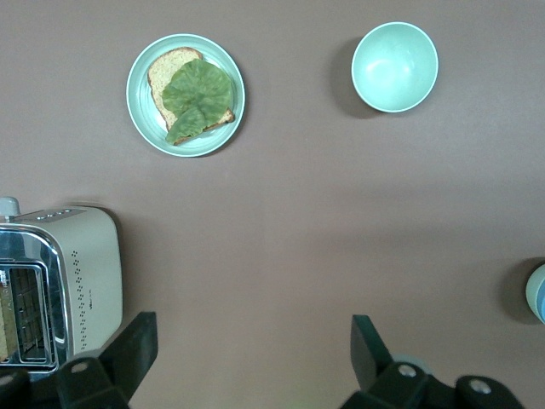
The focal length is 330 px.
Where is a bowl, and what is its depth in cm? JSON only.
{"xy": [394, 61], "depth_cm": 54.7}
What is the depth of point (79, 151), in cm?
58.8
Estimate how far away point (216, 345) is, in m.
0.648
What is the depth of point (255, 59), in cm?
56.1
